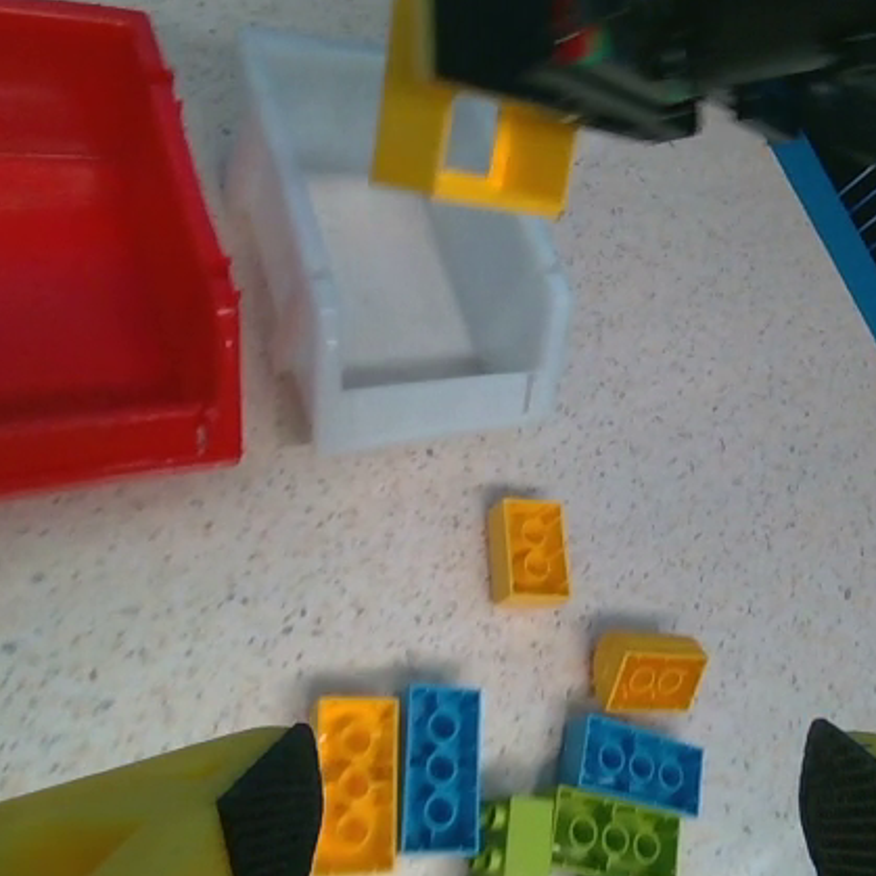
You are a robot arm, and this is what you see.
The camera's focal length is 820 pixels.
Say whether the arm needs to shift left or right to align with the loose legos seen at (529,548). left
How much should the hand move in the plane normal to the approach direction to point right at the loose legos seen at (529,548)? left 0.6 in, down 5.2 in
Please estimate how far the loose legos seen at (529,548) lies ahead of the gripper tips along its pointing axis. 10.2 in
